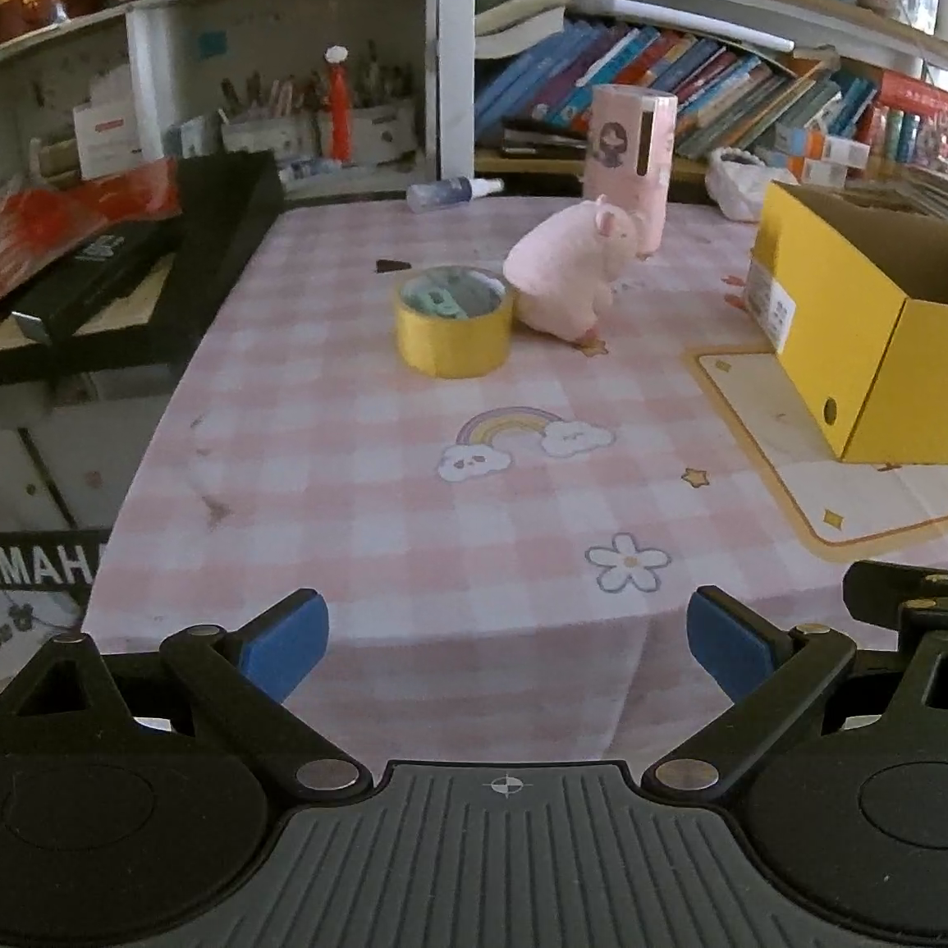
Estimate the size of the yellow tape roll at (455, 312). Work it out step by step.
Actual size: about 7.7 cm
Edge pixels: (396, 322), (511, 322)
Apparent size = 511 - 396 = 115 px
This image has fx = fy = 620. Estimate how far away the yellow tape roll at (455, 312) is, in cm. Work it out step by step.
Distance from the camera = focal length * actual size / apparent size = 620 * 7.7 / 115 = 41.5 cm
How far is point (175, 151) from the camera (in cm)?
70.7
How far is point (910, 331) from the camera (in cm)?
28.8
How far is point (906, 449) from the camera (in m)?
0.346
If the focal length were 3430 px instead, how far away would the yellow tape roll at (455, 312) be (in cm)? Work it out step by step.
Distance from the camera = focal length * actual size / apparent size = 3430 * 7.7 / 115 = 229.7 cm
